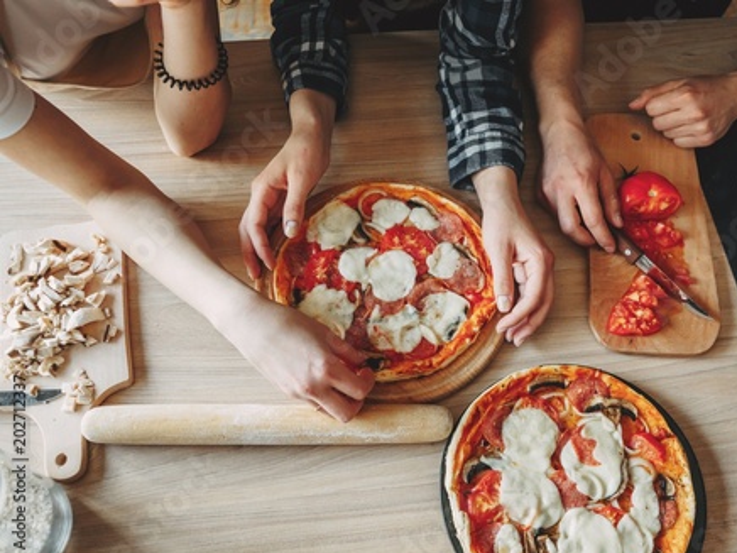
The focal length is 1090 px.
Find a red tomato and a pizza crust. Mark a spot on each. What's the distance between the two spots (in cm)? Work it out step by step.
Red tomato: pixel (648, 197), depth: about 122.2 cm
Pizza crust: pixel (398, 268), depth: about 118.5 cm
Offset across the image: about 29.0 cm
Depth offset = 122.2 - 118.5 = 3.7 cm
Total distance = sqrt(offset across the image^2 + depth offset^2) = sqrt(29.0^2 + 3.7^2) = 29.2 cm
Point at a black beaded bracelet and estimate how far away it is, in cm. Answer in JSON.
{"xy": [196, 80], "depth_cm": 117.1}
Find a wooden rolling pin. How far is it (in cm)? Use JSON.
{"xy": [264, 425], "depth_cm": 108.1}
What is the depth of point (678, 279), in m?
1.21
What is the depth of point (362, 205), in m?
1.22
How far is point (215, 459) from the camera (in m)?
1.10
